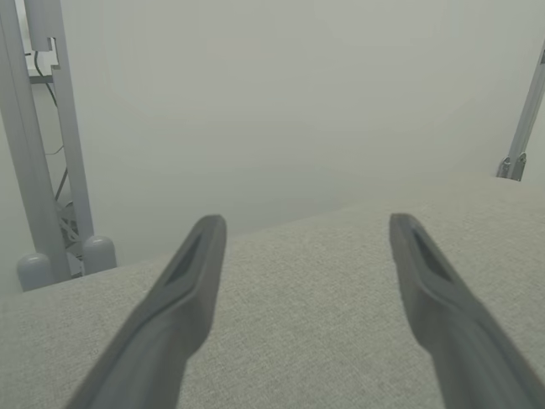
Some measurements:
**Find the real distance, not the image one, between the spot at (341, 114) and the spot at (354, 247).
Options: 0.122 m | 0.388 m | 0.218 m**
0.388 m

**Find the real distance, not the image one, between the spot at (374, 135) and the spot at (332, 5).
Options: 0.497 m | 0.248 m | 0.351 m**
0.248 m

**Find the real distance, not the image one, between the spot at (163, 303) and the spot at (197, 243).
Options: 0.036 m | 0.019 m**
0.019 m

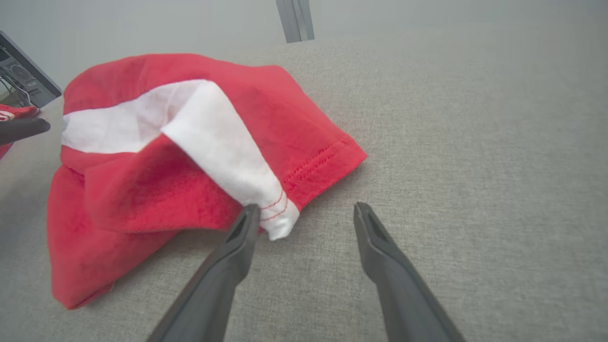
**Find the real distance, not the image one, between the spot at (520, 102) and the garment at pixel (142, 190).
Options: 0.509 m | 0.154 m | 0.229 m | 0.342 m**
0.229 m

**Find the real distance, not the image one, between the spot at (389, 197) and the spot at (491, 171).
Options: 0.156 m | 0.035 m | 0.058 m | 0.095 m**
0.058 m

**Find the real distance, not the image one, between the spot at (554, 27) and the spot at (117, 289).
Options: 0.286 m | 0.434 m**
0.434 m

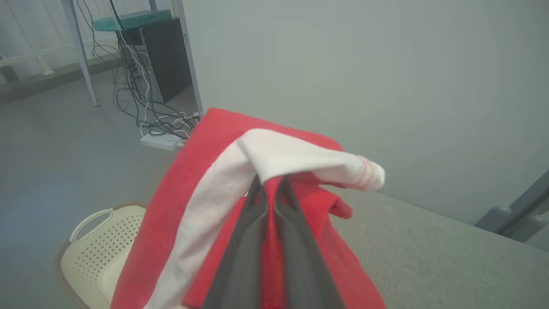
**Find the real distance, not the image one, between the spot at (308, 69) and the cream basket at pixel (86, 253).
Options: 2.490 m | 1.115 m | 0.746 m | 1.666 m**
0.746 m

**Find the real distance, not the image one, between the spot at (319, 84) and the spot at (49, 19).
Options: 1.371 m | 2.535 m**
2.535 m

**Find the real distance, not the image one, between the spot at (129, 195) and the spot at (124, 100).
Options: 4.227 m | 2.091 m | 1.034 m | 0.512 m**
1.034 m

